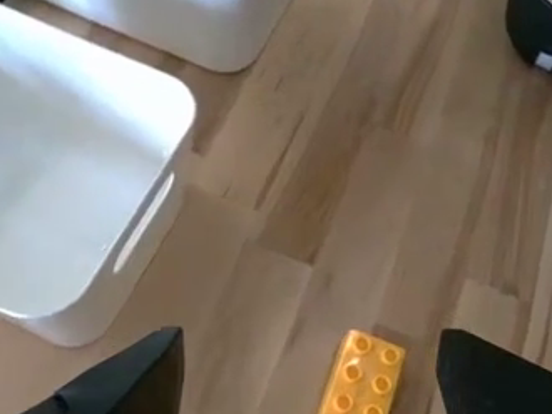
To center on the yellow block near (x=360, y=394), the arm must translate right.
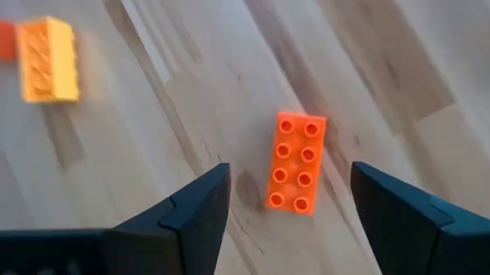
To center on the orange-yellow block near (x=49, y=60), the arm must translate left.
